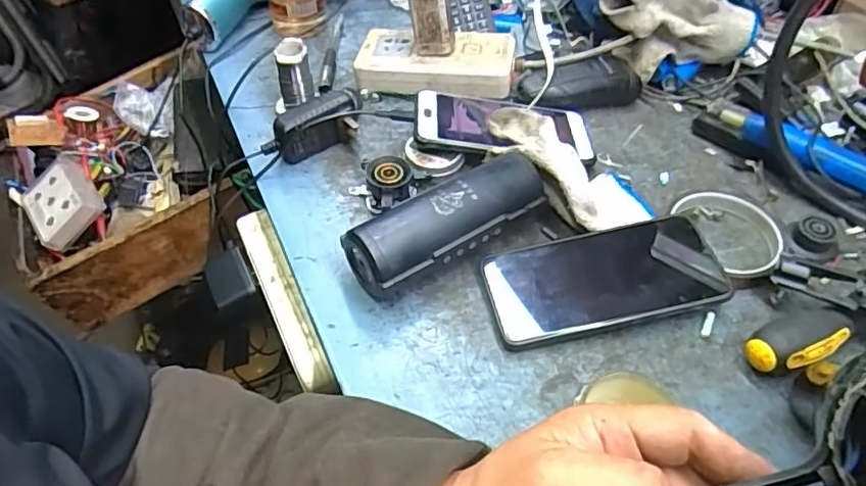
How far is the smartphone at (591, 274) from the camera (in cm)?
42.1
